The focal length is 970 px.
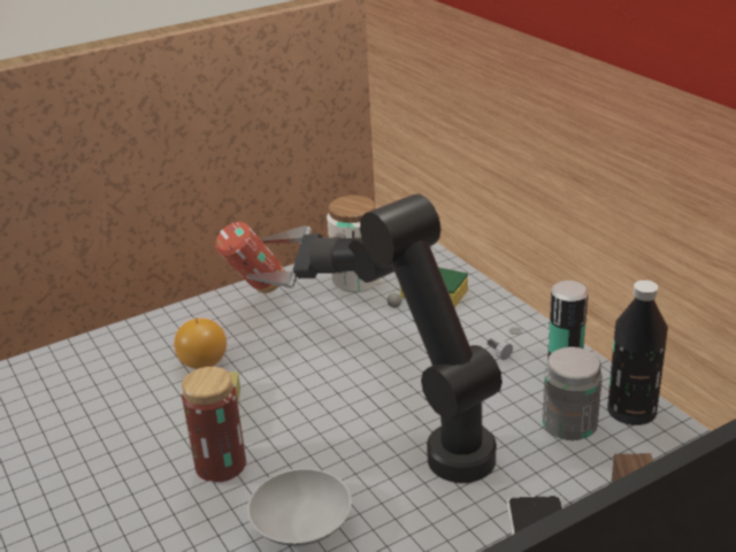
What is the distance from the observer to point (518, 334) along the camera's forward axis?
1.542 metres

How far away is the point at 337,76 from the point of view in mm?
1839

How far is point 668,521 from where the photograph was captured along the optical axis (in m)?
0.936

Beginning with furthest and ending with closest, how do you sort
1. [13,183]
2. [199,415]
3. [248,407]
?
[13,183] > [248,407] > [199,415]

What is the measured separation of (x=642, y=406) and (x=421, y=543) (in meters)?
0.374

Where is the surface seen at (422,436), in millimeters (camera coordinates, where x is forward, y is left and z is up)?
(1342, -76, -223)

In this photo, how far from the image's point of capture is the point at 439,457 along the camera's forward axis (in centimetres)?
125.2

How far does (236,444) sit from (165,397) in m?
0.232

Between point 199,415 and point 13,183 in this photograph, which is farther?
point 13,183

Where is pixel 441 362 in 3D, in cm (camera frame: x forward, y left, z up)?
(120.2, -9.1, -10.8)

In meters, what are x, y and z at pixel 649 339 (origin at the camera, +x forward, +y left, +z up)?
(1.265, -0.368, -0.084)

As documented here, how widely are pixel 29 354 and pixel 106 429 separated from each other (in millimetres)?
262

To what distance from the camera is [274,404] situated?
1.420 meters

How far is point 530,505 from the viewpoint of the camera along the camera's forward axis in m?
1.206

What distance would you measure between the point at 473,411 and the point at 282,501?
270mm

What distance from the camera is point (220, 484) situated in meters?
1.279

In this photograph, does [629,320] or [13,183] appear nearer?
[629,320]

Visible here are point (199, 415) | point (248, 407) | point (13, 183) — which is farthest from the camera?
point (13, 183)

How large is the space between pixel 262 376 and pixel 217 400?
10.54 inches

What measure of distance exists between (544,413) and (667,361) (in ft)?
4.778

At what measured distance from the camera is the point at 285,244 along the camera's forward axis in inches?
76.41

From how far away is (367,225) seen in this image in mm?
1205
